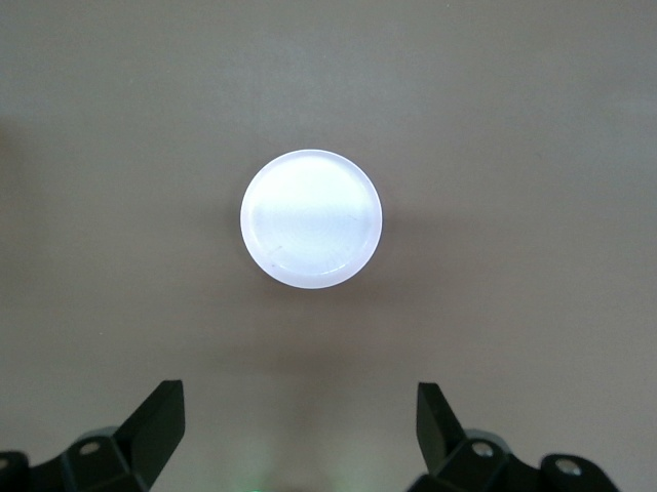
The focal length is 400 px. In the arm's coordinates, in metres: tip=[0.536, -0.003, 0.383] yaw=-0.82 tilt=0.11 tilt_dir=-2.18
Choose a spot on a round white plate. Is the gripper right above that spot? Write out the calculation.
Round white plate: at (311, 218)
Going straight down, the gripper lands at: (313, 231)
Gap right in the image: about -0.003 m
Gap up in the image: about 0.018 m
Image right, in the arm's axes = (cos(yaw), sin(yaw)) = (cos(-0.82), sin(-0.82)) = (0.682, -0.731)
Image up, in the arm's axes = (-sin(yaw), cos(yaw)) = (0.731, 0.682)
Move = gap right * image right + gap up * image up = -0.003 * (0.682, -0.731) + 0.018 * (0.731, 0.682) = (0.011, 0.014) m
New position = tip + move = (0.536, -0.003) + (0.011, 0.014) = (0.547, 0.011) m
Length of the move = sqrt(0.011^2 + 0.014^2) = 0.018 m
Lined up (within 0.02 m)? 0.018 < 0.02, so yes
